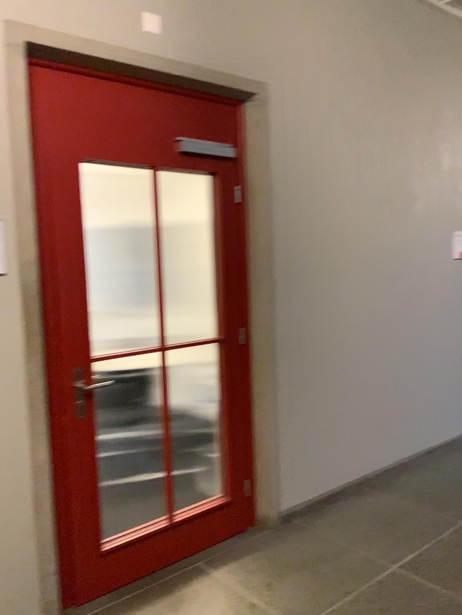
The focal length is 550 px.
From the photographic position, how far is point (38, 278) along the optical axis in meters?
2.25

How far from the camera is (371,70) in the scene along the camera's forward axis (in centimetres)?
363

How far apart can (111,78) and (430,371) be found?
10.4 feet

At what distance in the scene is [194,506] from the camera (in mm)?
2897

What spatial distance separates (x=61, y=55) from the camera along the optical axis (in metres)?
2.26

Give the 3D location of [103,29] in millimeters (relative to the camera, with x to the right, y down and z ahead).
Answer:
(-547, -1193, 2366)

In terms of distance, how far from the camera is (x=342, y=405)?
358 cm

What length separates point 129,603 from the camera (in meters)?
2.50

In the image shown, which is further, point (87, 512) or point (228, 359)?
point (228, 359)

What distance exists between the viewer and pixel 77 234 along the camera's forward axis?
238 centimetres

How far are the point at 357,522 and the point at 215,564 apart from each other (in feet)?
2.98

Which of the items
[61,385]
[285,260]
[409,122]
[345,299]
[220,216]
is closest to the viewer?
[61,385]

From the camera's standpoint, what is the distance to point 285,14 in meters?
3.10

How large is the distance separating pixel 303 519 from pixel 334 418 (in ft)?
2.16

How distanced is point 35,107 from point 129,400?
7.46ft

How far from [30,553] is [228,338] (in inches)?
54.2

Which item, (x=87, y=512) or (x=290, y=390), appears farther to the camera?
(x=290, y=390)

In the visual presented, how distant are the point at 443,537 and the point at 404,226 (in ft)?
6.86

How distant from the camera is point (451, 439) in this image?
454 centimetres

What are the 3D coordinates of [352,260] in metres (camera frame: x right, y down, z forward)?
(0.79, -0.31, 3.59)

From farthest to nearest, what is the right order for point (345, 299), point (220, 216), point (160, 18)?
1. point (345, 299)
2. point (220, 216)
3. point (160, 18)

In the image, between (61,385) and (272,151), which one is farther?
(272,151)

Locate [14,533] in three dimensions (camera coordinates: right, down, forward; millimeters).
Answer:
(-866, 905, 2225)
